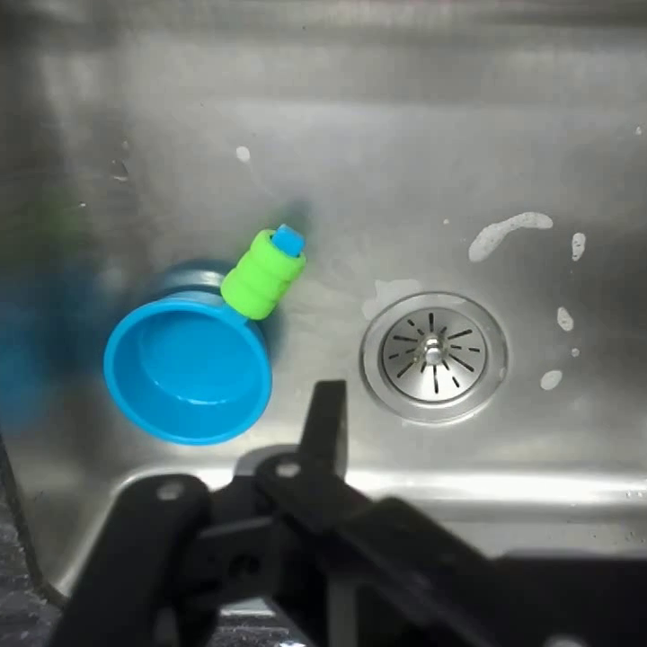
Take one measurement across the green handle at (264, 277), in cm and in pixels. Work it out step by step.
Actual size: about 3.6 cm
Opposite edges: (240, 259), (284, 292)
Size in the image = sqrt((284 - 240)^2 + (292 - 259)^2) = 55 px
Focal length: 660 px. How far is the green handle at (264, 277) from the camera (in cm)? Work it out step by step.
Distance from the camera = focal length * actual size / size in the image = 660 * 3.6 / 55 = 43.2 cm
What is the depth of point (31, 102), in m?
0.410
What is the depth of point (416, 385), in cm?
52.6
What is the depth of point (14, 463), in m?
0.415
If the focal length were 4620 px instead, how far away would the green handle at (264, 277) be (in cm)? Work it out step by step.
Distance from the camera = focal length * actual size / size in the image = 4620 * 3.6 / 55 = 302.4 cm
